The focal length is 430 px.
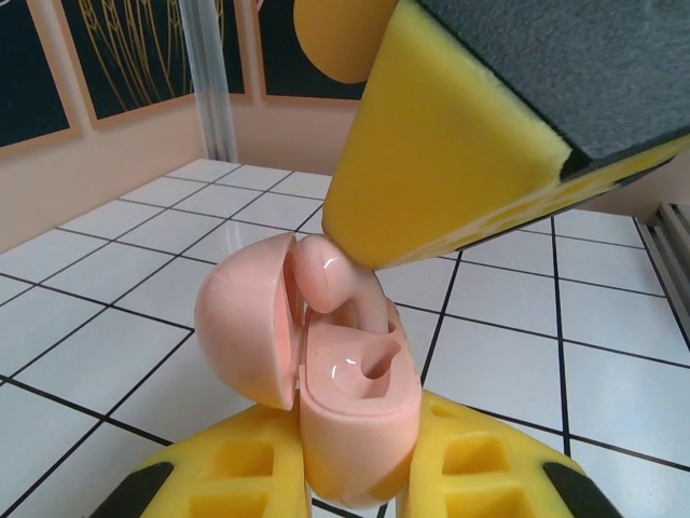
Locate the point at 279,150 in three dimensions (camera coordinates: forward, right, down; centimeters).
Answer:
(78.3, -11.6, -20.3)

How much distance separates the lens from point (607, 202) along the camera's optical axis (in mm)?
622

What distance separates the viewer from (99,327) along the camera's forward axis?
37.9 cm

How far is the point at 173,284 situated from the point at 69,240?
18.9 centimetres

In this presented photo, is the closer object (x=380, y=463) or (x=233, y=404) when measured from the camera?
(x=380, y=463)

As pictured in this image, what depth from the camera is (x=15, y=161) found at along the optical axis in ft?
1.613

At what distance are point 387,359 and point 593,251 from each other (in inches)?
19.22

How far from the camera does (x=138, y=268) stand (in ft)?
1.520

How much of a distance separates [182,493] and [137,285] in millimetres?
418

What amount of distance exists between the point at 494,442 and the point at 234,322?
0.049 metres

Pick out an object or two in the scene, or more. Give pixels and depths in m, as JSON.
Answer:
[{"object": "charging case", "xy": [358, 424], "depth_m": 0.067}]

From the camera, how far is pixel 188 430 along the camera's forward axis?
0.944 feet

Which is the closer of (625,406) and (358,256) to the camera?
(358,256)

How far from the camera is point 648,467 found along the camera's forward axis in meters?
0.261

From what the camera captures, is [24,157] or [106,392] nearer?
[106,392]

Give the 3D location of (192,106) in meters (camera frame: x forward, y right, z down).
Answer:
(0.747, -0.265, -0.273)

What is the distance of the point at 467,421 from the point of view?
0.079 meters

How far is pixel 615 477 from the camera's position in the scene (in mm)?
255
